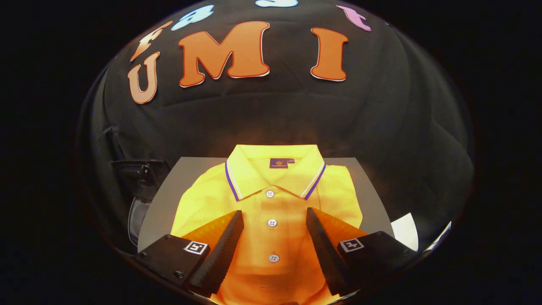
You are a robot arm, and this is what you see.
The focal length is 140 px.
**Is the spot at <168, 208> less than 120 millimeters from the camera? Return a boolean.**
false

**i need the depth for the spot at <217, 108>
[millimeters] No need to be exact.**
593 millimeters

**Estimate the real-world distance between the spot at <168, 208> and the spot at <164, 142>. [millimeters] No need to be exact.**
749 millimeters

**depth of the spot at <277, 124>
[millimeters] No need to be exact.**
674 millimeters

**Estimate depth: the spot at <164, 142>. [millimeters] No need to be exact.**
685 millimeters

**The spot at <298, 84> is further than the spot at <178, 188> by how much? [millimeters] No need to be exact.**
301 millimeters

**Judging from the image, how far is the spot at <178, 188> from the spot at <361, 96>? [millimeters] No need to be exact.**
899 millimeters

